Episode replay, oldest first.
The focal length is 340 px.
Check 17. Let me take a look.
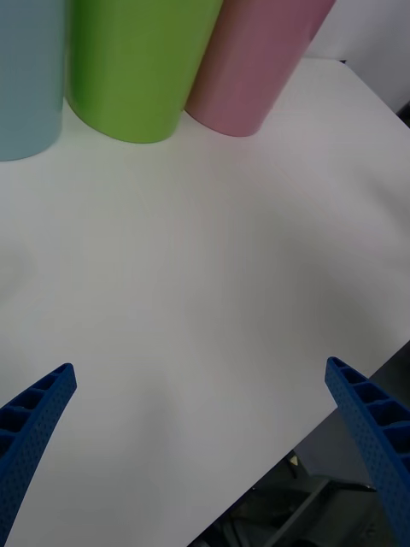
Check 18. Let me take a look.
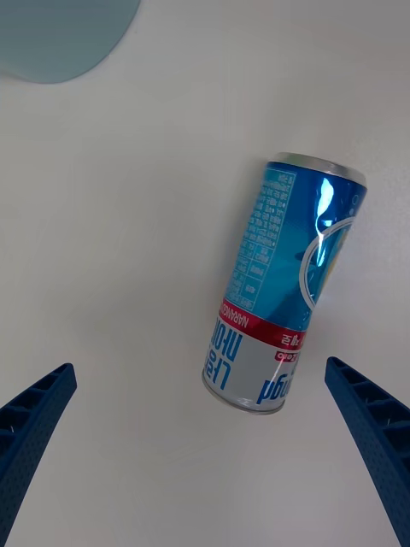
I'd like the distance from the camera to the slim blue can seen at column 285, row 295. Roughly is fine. 16 cm
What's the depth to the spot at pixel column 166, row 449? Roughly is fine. 26 cm
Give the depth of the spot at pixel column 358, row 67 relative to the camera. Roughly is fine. 17 cm
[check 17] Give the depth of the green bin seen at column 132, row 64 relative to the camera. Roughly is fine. 33 cm
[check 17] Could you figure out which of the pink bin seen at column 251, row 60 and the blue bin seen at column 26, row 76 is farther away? the pink bin
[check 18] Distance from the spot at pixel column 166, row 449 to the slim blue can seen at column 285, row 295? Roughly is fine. 17 cm
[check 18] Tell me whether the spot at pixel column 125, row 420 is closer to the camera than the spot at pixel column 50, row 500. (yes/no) yes
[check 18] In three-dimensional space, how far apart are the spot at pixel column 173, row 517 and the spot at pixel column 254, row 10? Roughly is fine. 35 cm
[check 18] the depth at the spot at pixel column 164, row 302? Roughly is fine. 24 cm
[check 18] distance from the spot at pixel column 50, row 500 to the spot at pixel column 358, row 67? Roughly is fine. 42 cm
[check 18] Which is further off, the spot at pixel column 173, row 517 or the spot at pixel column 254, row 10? the spot at pixel column 173, row 517
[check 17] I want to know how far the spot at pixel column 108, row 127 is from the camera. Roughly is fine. 39 cm
